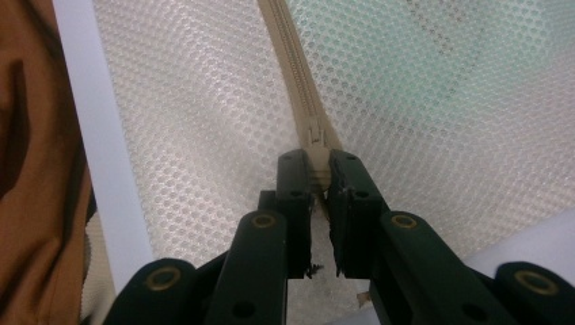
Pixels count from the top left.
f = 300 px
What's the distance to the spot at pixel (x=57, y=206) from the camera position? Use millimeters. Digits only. 189
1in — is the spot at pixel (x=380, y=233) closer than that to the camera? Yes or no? No
